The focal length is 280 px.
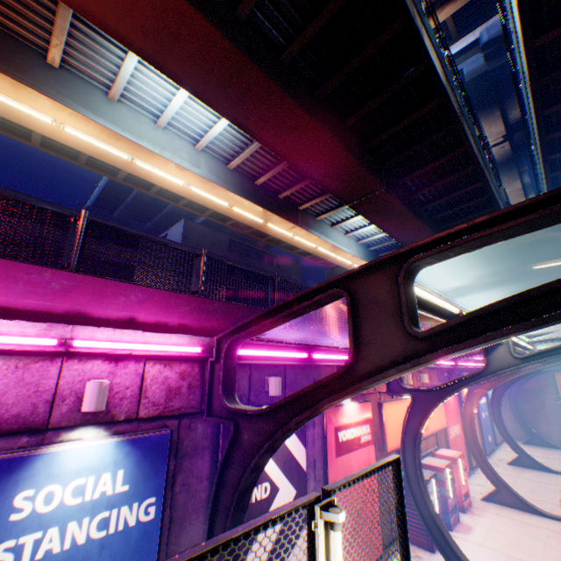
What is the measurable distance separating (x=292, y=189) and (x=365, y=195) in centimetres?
403

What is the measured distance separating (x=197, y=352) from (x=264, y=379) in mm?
2031

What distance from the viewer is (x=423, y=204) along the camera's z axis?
1727cm

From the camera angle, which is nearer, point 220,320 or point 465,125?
point 220,320

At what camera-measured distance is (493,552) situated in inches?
357

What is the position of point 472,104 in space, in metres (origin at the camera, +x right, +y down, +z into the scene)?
(18.13, -16.56, 26.44)

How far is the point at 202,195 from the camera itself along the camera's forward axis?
46.2 ft

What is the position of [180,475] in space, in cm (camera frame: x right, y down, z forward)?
(-182, 354, 509)

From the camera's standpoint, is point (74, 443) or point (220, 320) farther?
point (220, 320)

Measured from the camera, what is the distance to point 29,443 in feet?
12.5

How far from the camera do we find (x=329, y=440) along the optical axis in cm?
792

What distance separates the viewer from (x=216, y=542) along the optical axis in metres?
1.35

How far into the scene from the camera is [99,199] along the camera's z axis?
44.7 metres

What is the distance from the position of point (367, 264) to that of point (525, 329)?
1.54m

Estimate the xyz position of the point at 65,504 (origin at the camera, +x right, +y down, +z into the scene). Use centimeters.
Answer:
(-295, 307, 384)

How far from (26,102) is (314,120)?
951 cm

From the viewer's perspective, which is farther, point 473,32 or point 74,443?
point 473,32

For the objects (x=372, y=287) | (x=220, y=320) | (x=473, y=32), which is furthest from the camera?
(x=473, y=32)

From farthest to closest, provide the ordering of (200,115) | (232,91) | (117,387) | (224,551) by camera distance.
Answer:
(200,115) > (232,91) > (117,387) > (224,551)

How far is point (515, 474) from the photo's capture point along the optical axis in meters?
15.8

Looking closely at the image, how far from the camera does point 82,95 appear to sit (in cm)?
973

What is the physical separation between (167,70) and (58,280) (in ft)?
23.4

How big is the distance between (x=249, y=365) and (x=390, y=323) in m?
4.35
